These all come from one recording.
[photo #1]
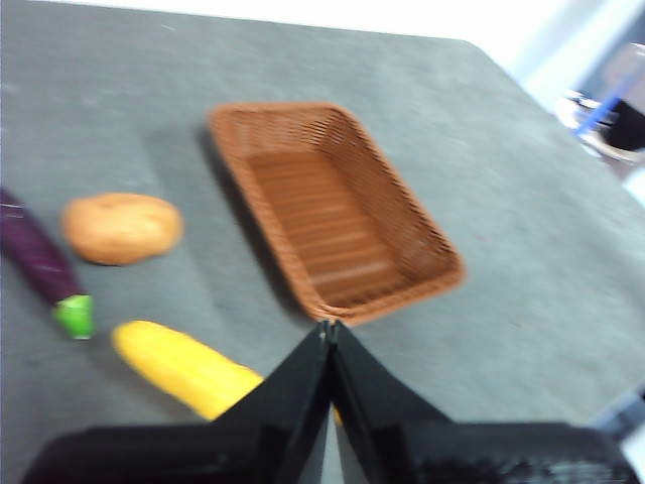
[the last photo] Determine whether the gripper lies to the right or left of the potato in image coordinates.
right
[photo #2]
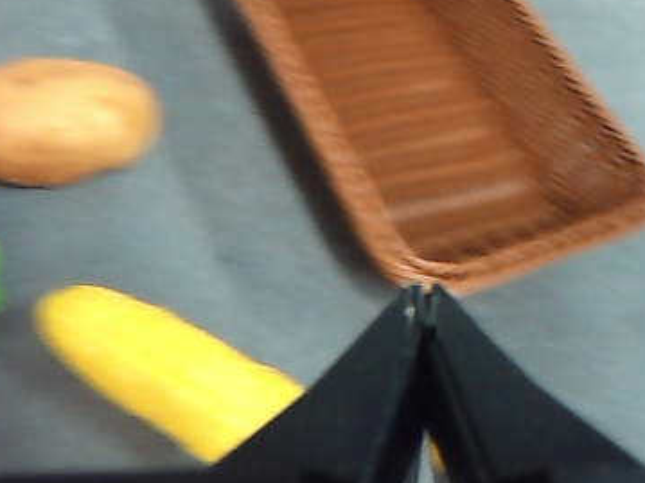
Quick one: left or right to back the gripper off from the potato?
right
